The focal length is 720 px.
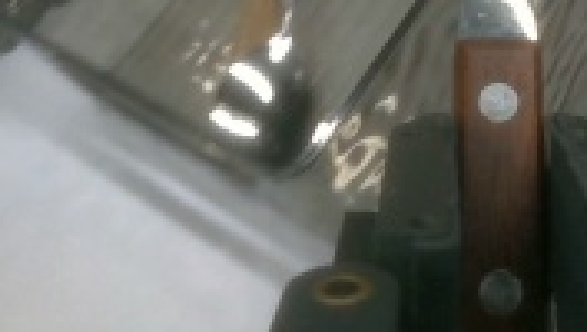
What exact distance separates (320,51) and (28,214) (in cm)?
13.5

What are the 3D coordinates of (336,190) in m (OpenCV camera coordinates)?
(0.013, 0.007, 0.215)

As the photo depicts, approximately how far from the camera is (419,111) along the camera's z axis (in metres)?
0.236

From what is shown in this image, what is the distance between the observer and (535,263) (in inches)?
3.25

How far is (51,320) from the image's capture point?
0.295 meters

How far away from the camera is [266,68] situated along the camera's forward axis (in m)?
0.299

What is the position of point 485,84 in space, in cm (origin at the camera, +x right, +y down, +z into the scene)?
(2.4, -1.0, 8.6)

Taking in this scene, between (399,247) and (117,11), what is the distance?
278 millimetres

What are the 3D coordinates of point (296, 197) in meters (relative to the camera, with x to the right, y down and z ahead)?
(0.002, 0.009, 0.206)

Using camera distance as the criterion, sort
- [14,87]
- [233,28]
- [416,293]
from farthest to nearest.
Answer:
[14,87] → [233,28] → [416,293]

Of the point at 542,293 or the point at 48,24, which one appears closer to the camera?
the point at 542,293

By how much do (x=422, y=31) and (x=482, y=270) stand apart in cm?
14.1

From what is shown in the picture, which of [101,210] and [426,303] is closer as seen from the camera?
[426,303]

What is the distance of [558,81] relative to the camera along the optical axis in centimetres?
23.3

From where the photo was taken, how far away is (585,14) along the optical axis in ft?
0.725

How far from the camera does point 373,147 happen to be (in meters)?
0.220

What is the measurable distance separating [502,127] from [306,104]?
0.678 ft

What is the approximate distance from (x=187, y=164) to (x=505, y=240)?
0.231m

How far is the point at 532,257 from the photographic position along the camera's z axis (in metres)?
0.083

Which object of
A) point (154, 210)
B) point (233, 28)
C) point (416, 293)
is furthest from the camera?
point (233, 28)

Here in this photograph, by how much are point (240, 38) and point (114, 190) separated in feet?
0.264

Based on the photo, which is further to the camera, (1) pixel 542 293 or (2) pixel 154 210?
(2) pixel 154 210

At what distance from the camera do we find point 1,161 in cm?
33.6
